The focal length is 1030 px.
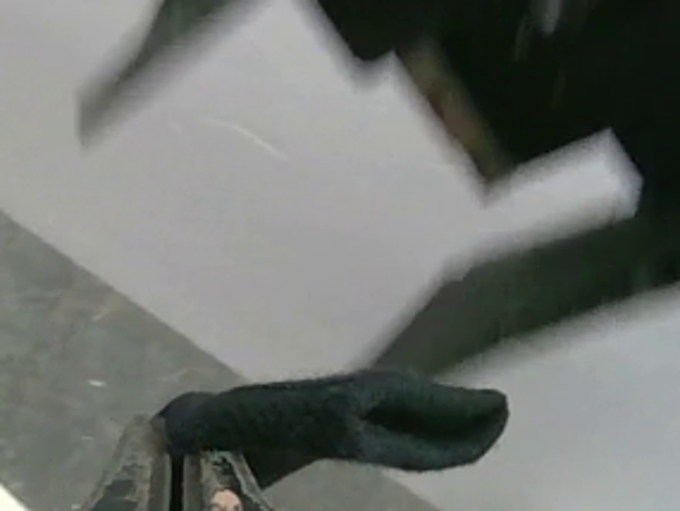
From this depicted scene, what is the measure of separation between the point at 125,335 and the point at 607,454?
0.388 m

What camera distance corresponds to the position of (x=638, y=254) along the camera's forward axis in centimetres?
23.2

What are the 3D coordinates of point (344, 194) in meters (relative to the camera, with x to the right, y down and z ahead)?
(0.000, -0.048, 0.843)

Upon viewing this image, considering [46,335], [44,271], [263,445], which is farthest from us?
[44,271]

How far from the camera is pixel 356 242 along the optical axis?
33.28 inches

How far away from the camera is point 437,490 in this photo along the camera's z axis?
859 millimetres

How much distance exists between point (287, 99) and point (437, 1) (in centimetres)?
59.0

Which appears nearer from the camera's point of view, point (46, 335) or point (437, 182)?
point (46, 335)

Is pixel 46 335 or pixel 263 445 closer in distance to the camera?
pixel 263 445

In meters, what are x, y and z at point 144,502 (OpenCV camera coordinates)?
(-0.020, 0.026, 0.104)

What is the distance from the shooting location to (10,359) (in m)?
0.678

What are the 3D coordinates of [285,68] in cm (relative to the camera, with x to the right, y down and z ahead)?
(-4.8, -14.9, 83.7)

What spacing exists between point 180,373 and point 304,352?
122 millimetres

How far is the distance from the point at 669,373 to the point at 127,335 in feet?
1.356

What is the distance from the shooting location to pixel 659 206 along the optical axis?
23.5 centimetres

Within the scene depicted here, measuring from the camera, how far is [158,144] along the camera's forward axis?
869mm

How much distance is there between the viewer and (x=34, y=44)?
0.880m

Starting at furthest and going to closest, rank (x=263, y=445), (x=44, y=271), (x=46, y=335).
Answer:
(x=44, y=271) > (x=46, y=335) > (x=263, y=445)

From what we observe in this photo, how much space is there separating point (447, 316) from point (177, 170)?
2.152 feet

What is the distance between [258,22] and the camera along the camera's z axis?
0.836m

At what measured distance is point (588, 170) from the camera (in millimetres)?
801

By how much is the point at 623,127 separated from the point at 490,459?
639 mm

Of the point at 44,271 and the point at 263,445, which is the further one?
the point at 44,271
